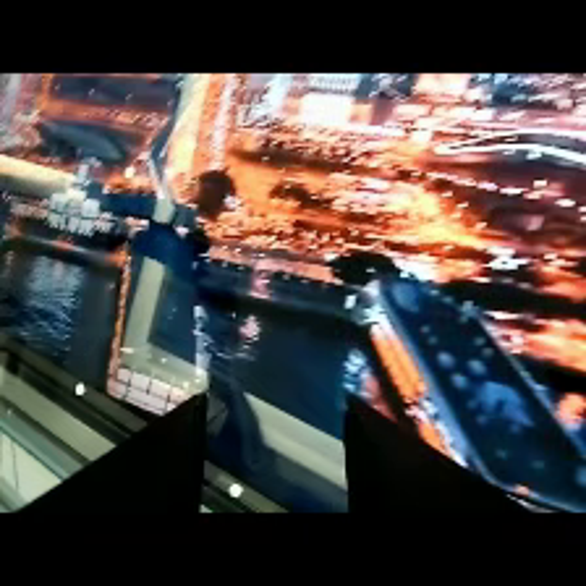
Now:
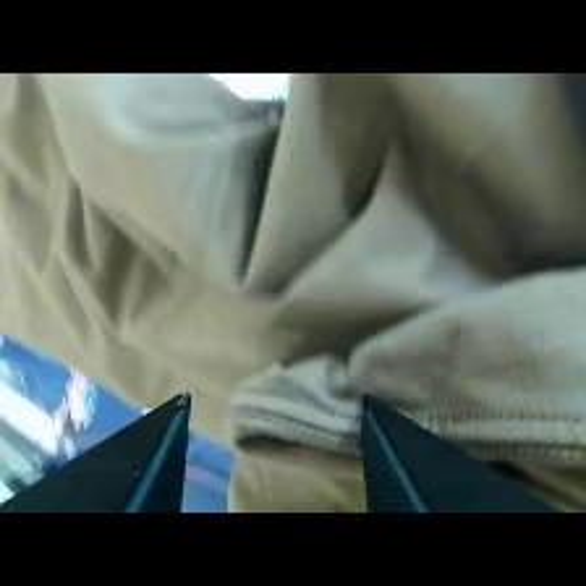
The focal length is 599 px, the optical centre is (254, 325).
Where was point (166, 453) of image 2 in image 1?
on the gripper
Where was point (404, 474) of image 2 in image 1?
on the gripper
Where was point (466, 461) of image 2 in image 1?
on the gripper
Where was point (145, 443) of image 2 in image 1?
on the gripper
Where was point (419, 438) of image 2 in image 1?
on the gripper
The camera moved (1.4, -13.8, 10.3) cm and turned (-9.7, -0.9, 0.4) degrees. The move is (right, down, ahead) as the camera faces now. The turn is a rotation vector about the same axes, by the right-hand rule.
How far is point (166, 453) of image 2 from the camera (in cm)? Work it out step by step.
In image 1: it moves with the camera, so can't triangulate
Estimated depth ≈ 13.9 cm
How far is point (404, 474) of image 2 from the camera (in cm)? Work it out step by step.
In image 1: it moves with the camera, so can't triangulate
Estimated depth ≈ 12.7 cm
